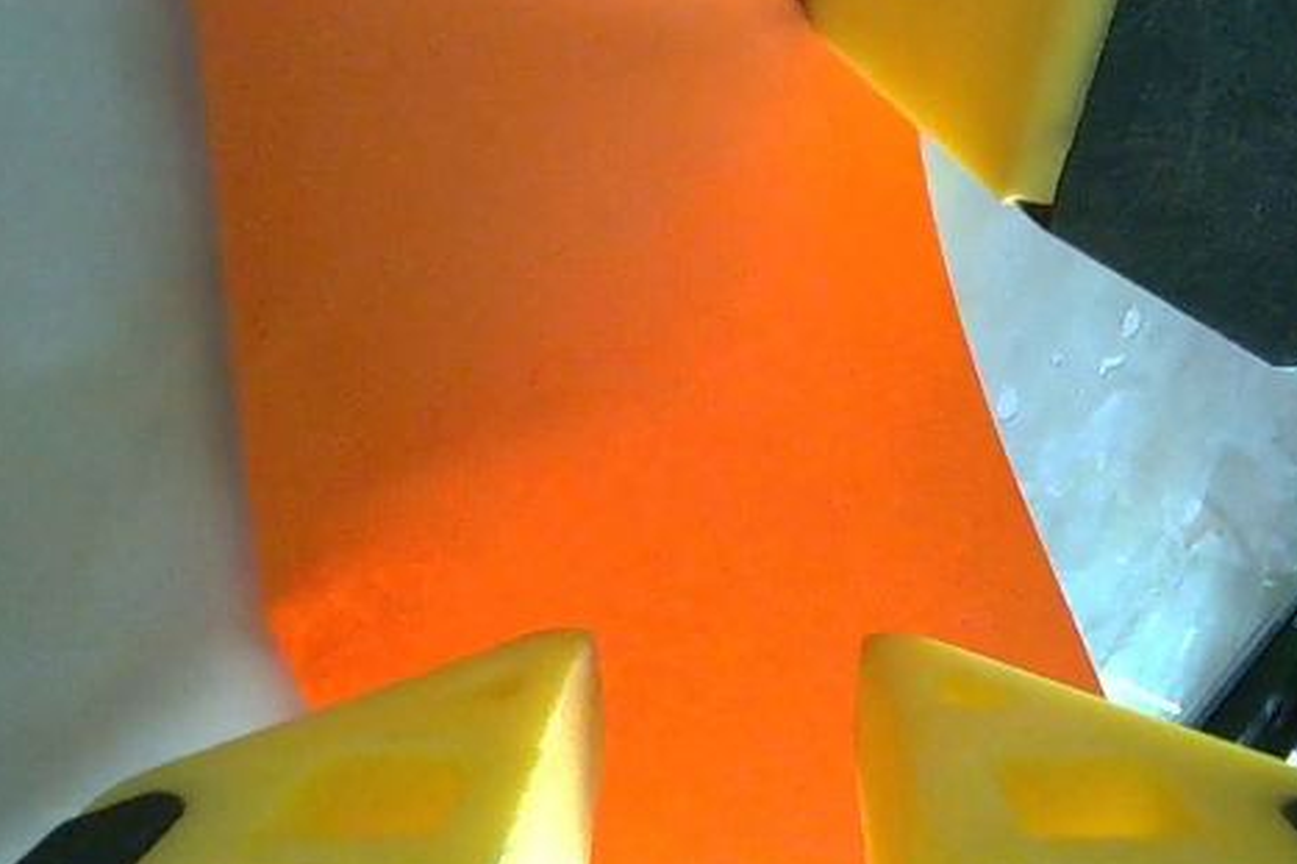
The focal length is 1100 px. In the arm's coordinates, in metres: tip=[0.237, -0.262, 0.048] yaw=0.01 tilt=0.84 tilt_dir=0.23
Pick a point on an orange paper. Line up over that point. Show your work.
Orange paper: at (601, 348)
Where the gripper would land: (490, 544)
Offset right in the picture ~ 0.015 m
Offset up in the picture ~ 0.018 m
Picture right, in the arm's axes = (cos(yaw), sin(yaw)) = (cos(0.01), sin(0.01)) = (1.000, 0.010)
Picture up, in the arm's axes = (-sin(yaw), cos(yaw)) = (-0.010, 1.000)
Move = offset right * picture right + offset up * picture up = 0.015 * (1.000, 0.010) + 0.018 * (-0.010, 1.000) = (0.015, 0.018) m
Goal = tip + move = (0.237, -0.262) + (0.015, 0.018) = (0.252, -0.244) m
Distance to move = sqrt(0.015**2 + 0.018**2) = 0.023 m
Lined up to begin with (within 0.02 m)? 0.023 >= 0.02, so no
